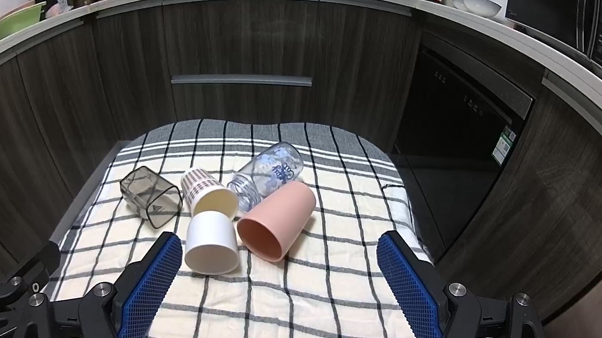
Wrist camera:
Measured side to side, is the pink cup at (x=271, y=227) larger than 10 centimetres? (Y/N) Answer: N
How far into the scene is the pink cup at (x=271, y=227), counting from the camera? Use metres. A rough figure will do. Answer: 0.30 metres.
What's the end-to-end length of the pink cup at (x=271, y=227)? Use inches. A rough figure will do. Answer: 5 inches end to end.
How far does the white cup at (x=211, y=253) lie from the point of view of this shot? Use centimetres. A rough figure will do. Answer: The camera is 29 centimetres from the white cup at (x=211, y=253).
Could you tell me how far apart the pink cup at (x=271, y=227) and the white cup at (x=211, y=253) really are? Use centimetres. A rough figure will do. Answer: Around 8 centimetres, point to point.
